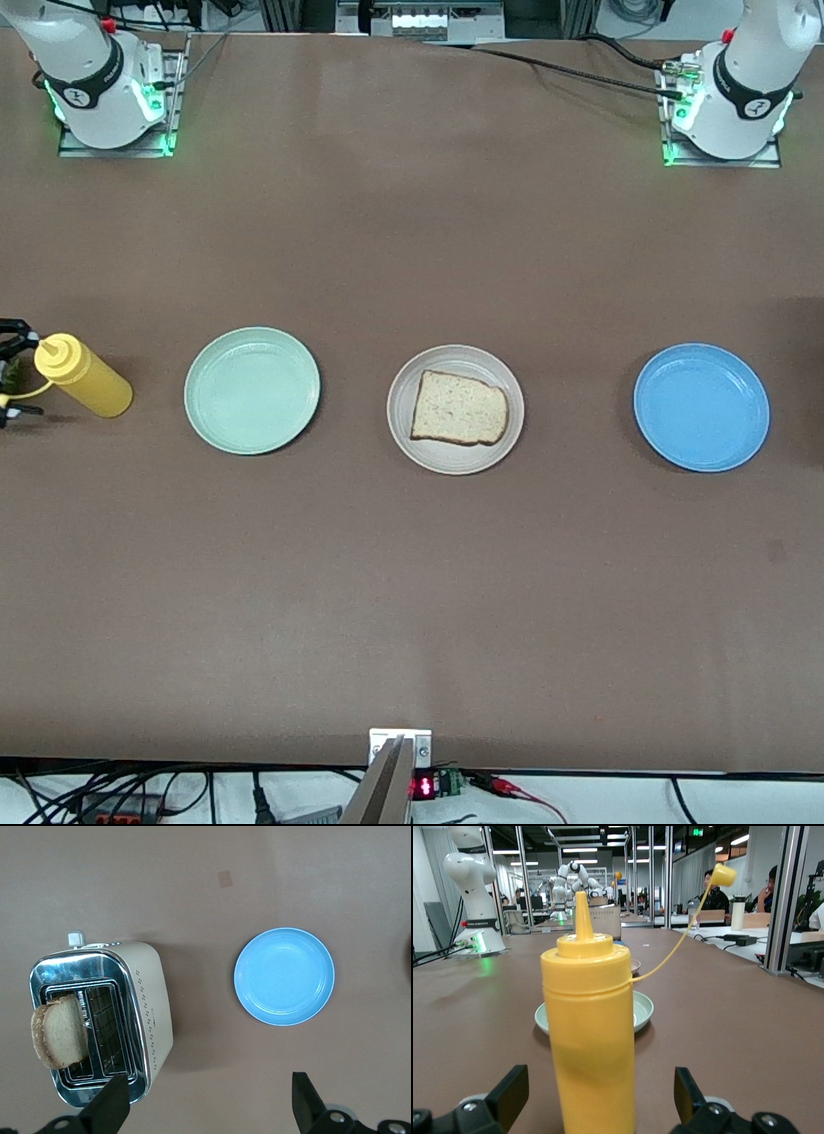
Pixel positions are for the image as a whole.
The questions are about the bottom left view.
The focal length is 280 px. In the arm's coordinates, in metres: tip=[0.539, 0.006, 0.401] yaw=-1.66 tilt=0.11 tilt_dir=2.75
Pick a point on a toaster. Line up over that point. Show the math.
Toaster: at (150, 1006)
Where the gripper would land: (231, 966)
Offset right in the image ~ -0.129 m
Offset up in the image ~ -0.042 m
Image right, in the arm's axes = (cos(yaw), sin(yaw)) = (cos(-1.66), sin(-1.66)) = (-0.089, -0.996)
Image up, in the arm's axes = (-sin(yaw), cos(yaw)) = (0.996, -0.089)
Move = offset right * image right + offset up * image up = -0.129 * (-0.089, -0.996) + (-0.042) * (0.996, -0.089) = (-0.030, 0.132) m
Goal = tip + move = (0.539, 0.006) + (-0.030, 0.132) = (0.509, 0.138) m
Distance to move = sqrt((-0.030)**2 + 0.132**2) = 0.135 m
Lined up to begin with (within 0.02 m)? 0.135 >= 0.02, so no
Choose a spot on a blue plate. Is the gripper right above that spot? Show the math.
Blue plate: at (284, 976)
Where the gripper would land: (231, 966)
Offset right in the image ~ 0.108 m
Offset up in the image ~ -0.021 m
Image right, in the arm's axes = (cos(yaw), sin(yaw)) = (cos(-1.66), sin(-1.66)) = (-0.089, -0.996)
Image up, in the arm's axes = (-sin(yaw), cos(yaw)) = (0.996, -0.089)
Move = offset right * image right + offset up * image up = 0.108 * (-0.089, -0.996) + (-0.021) * (0.996, -0.089) = (-0.031, -0.106) m
Goal = tip + move = (0.539, 0.006) + (-0.031, -0.106) = (0.508, -0.100) m
Distance to move = sqrt((-0.031)**2 + (-0.106)**2) = 0.110 m
Lined up (within 0.02 m)? 0.110 >= 0.02, so no
